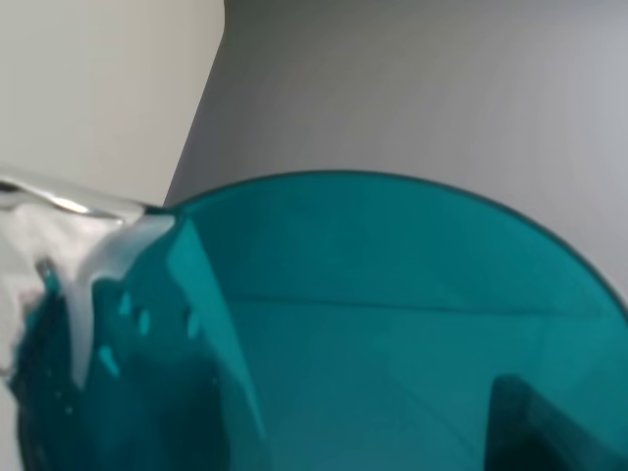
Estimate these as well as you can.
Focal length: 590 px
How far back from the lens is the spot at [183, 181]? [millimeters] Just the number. 612
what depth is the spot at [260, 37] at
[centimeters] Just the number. 69.6
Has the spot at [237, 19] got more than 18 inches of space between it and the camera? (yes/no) Yes.
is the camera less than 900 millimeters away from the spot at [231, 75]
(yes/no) Yes.
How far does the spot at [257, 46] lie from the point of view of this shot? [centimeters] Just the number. 69.1
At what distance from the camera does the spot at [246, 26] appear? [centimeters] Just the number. 70.7
